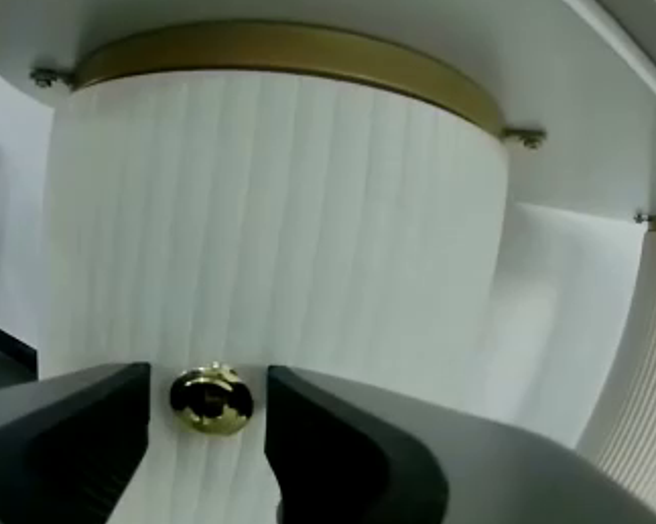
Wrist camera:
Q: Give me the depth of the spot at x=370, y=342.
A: 11.8 cm.
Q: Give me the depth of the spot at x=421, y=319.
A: 12.6 cm.
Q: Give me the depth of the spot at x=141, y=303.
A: 9.3 cm.
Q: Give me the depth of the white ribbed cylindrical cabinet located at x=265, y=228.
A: 9.8 cm.
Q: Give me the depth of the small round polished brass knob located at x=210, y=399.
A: 9.8 cm.
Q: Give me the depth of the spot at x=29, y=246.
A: 60.0 cm.
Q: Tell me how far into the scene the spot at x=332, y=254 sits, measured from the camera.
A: 10.7 cm.
